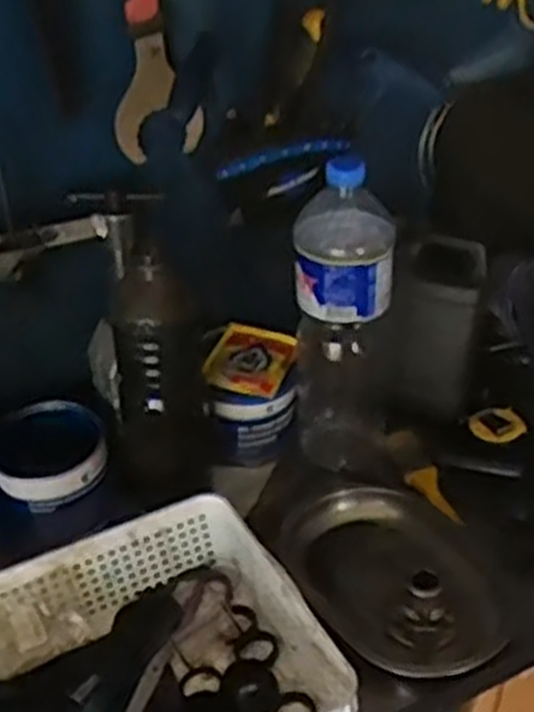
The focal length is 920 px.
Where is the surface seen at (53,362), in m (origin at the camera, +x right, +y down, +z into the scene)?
(-0.198, 0.008, 0.864)

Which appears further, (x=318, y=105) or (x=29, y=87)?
(x=318, y=105)

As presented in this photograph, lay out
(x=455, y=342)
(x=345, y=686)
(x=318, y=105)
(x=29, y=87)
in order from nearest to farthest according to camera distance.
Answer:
(x=345, y=686), (x=29, y=87), (x=318, y=105), (x=455, y=342)

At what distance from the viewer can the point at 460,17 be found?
2.921 feet

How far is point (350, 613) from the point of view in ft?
2.473

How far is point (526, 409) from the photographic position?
905mm

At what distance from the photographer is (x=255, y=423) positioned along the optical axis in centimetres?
87.8

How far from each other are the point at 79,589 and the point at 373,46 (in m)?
0.521

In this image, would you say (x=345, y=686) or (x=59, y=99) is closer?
(x=345, y=686)

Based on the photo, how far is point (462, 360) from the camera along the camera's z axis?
3.057 feet

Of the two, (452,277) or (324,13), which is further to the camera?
(452,277)

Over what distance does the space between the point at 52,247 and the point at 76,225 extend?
27 millimetres

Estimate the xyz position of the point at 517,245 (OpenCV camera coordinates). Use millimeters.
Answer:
(281, -122, 1026)

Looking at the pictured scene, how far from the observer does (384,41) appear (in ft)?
2.690

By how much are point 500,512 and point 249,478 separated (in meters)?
0.248

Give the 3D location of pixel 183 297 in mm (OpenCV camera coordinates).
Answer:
(-66, -45, 740)

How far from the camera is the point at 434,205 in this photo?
0.979 m

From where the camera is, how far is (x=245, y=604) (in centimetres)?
74.5

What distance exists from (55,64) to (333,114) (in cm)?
24.3

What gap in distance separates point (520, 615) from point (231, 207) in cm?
44.6

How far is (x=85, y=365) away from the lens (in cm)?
87.5

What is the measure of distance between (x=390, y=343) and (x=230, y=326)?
16.4 cm

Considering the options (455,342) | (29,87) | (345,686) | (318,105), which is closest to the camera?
(345,686)
